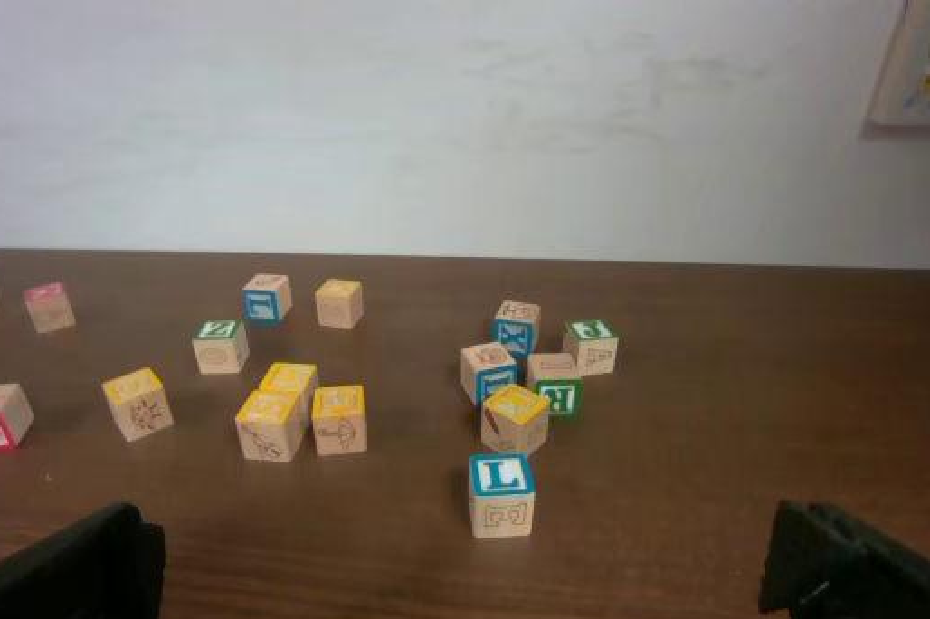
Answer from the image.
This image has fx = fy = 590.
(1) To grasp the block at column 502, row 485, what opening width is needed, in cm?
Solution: 3.3 centimetres.
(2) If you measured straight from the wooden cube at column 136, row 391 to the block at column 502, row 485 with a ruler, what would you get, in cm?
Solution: 24.3 centimetres.
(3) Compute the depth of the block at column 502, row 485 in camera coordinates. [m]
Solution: 0.297 metres.
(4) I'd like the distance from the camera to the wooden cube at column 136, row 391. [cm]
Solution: 37.6 centimetres.
